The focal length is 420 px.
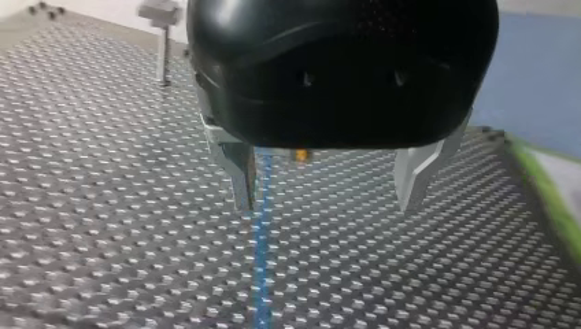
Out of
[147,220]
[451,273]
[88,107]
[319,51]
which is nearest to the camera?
[319,51]

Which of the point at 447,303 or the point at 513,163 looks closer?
the point at 447,303

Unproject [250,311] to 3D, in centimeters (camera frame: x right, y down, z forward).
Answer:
(-3.5, 11.0, 33.2)

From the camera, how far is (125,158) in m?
0.437

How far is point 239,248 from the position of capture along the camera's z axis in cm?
38.1

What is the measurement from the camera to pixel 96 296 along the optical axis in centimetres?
30.5

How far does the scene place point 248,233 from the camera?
39.5 cm

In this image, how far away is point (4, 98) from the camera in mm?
463

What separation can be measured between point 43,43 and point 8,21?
8.3cm

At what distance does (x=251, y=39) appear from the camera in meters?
0.076

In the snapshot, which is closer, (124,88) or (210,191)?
(210,191)

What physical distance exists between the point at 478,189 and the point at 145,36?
0.569 m

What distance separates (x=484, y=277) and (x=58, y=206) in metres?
0.416

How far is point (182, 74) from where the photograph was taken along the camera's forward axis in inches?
24.36

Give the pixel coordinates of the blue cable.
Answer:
[261,261]

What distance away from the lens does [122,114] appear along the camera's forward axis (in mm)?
497

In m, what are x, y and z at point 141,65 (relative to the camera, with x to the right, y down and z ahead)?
(-0.221, -0.158, 0.608)

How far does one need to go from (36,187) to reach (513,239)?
20.23 inches
